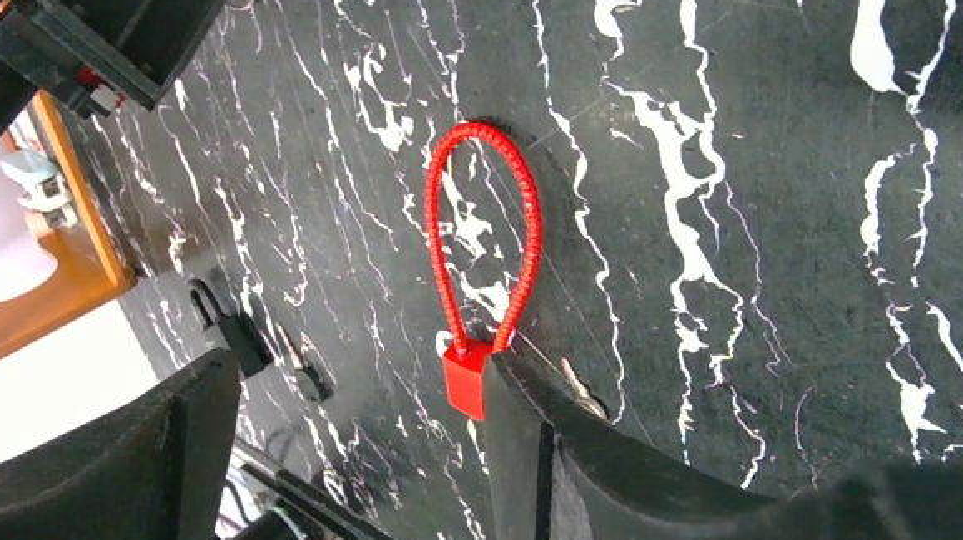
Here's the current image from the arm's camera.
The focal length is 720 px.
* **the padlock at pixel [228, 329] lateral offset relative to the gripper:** left: 112 mm
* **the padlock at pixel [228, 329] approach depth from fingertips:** 236 mm
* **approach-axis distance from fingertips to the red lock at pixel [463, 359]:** 96 mm
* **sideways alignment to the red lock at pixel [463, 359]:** right: 40 mm
